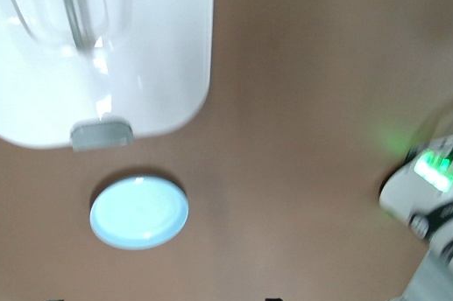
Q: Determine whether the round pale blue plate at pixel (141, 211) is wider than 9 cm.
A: Yes
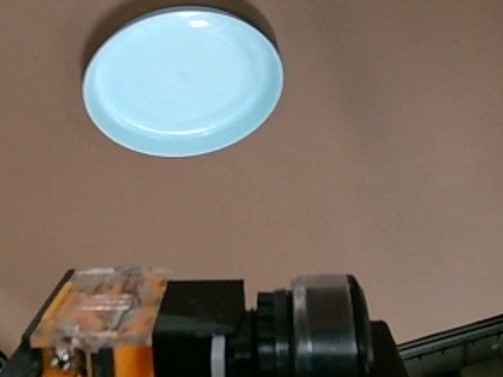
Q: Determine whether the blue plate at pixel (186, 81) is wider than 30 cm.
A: No
